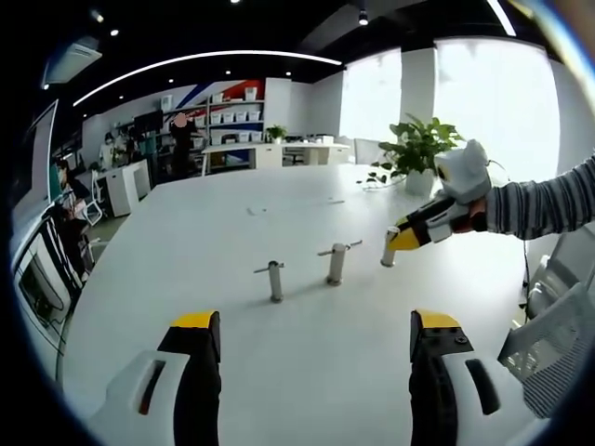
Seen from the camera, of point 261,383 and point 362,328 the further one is point 362,328.
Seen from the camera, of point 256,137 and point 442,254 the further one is point 256,137.
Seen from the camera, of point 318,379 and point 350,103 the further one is point 350,103.
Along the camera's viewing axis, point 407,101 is 2217 mm out.
